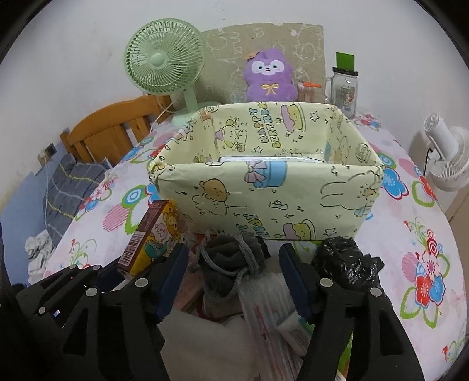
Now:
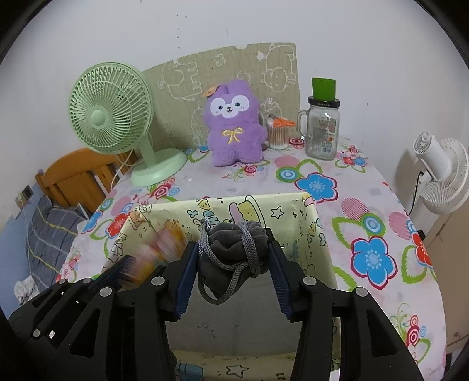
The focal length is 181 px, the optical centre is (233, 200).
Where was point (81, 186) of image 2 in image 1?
[110, 140]
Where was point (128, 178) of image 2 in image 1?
[167, 123]
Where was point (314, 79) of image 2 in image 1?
[337, 53]
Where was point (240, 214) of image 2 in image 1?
[288, 114]
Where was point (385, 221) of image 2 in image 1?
[395, 161]
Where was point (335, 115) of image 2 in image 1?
[354, 83]
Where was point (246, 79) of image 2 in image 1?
[281, 50]
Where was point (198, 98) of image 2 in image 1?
[238, 61]
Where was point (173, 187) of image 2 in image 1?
hidden
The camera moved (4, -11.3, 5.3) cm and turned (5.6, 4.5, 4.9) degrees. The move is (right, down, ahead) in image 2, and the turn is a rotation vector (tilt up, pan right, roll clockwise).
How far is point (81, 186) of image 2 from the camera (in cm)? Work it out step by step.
Same point in image 1: (110, 140)
Lens distortion: too large to triangulate
Depth by eye ≈ 65.4 cm
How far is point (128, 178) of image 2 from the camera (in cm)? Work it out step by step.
Same point in image 1: (167, 123)
Lens distortion: too large to triangulate
Depth by eye ≈ 47.2 cm
